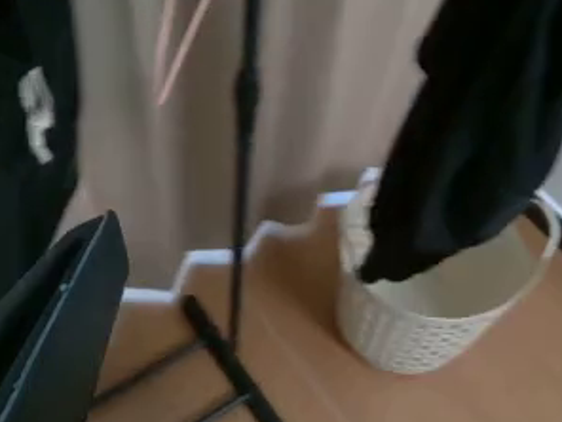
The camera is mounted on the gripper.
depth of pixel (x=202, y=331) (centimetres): 147
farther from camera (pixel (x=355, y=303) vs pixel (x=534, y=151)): pixel (x=355, y=303)
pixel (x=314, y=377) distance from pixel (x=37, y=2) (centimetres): 106
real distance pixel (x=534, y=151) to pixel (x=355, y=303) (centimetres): 78
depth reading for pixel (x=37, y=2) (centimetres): 61
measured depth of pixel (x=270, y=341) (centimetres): 149
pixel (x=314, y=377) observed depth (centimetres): 144
